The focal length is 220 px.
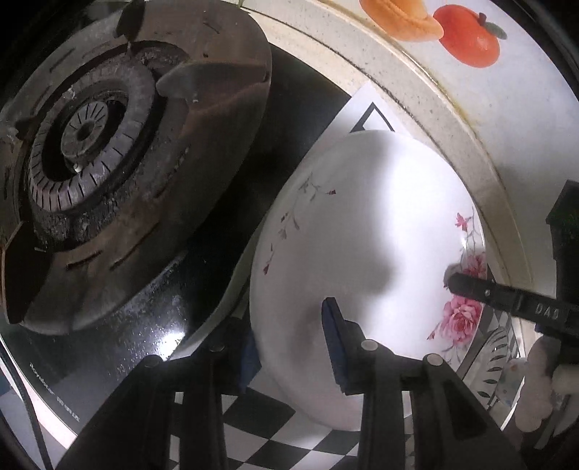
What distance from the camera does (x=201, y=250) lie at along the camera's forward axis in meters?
0.103

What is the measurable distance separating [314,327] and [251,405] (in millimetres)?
68

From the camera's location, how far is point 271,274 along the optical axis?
95 millimetres

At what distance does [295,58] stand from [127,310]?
0.664 ft

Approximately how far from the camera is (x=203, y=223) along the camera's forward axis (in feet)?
0.337

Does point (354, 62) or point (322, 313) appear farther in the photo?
point (354, 62)

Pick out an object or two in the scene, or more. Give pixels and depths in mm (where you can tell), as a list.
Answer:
- black-and-white checkered mat (274, 434): 112 mm
- gas stove burner (108, 173)
- striped plate (496, 357)

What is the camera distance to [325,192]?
109mm

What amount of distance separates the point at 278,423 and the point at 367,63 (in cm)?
30.6

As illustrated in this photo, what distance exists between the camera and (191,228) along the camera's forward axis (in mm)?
99

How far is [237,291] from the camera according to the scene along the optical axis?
0.109 meters

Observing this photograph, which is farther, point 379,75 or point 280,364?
point 379,75

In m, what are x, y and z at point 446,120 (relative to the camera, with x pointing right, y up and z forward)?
(0.150, 0.120, 0.145)

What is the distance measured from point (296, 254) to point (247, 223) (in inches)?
1.16

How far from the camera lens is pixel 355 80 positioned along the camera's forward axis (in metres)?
0.141

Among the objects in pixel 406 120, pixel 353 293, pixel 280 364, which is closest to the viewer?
pixel 280 364

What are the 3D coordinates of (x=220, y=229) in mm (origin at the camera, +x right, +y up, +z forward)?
(-35, 8, 106)

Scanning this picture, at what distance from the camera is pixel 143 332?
0.295 feet
